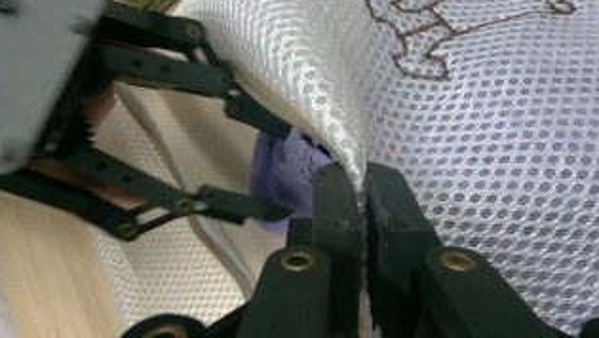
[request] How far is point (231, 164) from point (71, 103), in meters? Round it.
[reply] 0.10 m
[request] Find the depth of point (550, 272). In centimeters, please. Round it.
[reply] 13 cm
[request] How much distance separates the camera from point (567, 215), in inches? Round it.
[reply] 5 in
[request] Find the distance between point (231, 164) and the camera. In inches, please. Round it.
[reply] 9 in
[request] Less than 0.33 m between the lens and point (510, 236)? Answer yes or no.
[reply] Yes
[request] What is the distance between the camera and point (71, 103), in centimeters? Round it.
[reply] 15 cm
